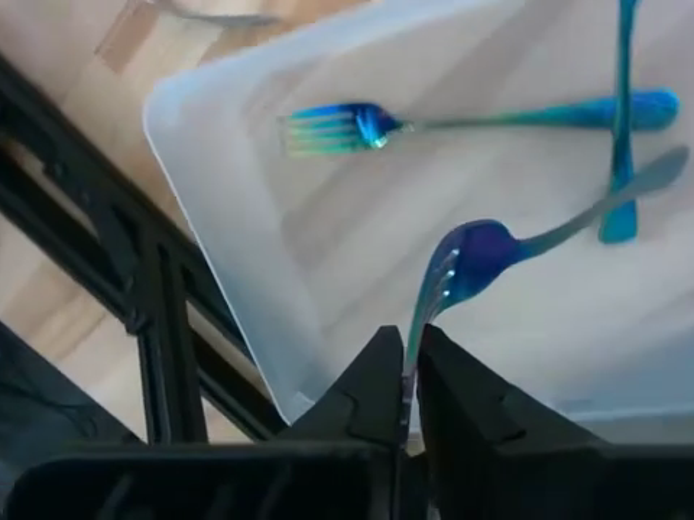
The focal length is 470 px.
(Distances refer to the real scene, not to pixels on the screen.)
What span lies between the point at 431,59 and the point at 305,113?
0.07 m

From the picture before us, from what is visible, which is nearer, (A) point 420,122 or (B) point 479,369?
(B) point 479,369

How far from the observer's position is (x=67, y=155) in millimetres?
264

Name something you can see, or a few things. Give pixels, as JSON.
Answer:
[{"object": "blue-teal spoon", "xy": [479, 260]}, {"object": "clear tray", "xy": [232, 188]}]

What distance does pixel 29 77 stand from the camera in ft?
0.90

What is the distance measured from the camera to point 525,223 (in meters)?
0.24

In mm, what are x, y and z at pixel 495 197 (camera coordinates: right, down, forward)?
(76, -32, 237)

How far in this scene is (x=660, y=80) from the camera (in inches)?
7.76

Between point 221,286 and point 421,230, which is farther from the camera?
point 221,286

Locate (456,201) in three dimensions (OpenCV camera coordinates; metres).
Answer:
(0.057, -0.031, 0.244)

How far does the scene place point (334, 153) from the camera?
0.25 metres

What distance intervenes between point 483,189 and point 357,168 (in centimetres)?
6.6

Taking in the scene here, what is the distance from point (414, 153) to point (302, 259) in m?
0.09

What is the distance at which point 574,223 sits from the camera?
23.3 centimetres

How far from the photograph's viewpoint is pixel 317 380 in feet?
1.05

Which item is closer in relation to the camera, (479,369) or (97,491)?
(97,491)

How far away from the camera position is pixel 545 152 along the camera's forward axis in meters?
0.22

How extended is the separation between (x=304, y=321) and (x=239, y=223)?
2.94 inches
